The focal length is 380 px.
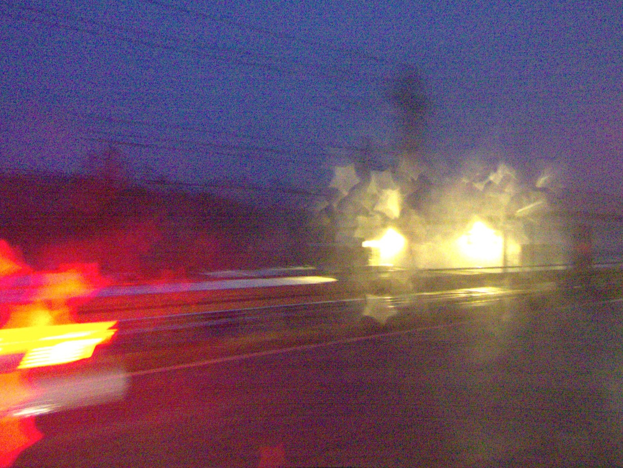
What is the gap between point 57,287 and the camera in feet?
5.93

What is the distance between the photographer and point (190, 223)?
47.0m

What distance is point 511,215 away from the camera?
46351 mm

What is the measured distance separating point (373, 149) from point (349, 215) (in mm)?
65530

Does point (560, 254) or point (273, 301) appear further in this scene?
point (560, 254)

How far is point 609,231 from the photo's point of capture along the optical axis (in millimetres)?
45873

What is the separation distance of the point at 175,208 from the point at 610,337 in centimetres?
4933

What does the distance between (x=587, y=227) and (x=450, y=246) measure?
54.8 ft

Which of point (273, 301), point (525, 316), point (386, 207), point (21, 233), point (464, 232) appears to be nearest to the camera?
point (21, 233)

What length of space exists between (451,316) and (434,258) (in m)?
52.0

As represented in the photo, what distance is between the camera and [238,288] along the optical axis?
5738 millimetres

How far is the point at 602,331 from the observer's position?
6.38 meters

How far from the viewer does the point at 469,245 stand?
169 ft

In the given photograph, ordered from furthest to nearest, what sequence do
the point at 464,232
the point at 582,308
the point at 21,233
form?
the point at 464,232 > the point at 582,308 > the point at 21,233

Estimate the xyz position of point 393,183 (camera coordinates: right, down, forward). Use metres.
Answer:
(2.32, -1.36, 10.70)

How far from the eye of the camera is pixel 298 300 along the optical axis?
627 centimetres

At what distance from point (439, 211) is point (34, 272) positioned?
191 feet

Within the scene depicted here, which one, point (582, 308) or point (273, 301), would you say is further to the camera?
point (582, 308)

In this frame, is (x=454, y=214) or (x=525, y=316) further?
(x=454, y=214)

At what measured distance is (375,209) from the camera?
69778 mm

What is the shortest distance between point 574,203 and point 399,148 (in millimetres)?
41886

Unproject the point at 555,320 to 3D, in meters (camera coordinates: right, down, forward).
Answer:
(4.73, 1.61, 7.20)

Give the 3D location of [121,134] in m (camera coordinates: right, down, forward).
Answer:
(-3.56, -1.80, 7.42)
